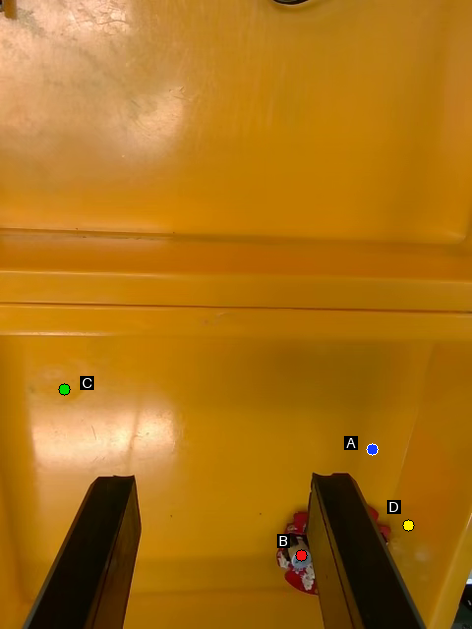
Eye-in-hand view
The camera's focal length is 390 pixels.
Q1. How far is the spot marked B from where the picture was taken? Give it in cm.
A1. About 29.0 centimeters.

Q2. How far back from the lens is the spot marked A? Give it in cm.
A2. About 28.7 centimeters.

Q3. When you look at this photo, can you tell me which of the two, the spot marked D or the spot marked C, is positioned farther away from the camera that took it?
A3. The spot marked D.

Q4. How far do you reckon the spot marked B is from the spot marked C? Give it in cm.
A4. About 21.5 centimeters.

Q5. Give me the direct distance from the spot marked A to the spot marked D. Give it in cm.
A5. About 7.0 centimeters.

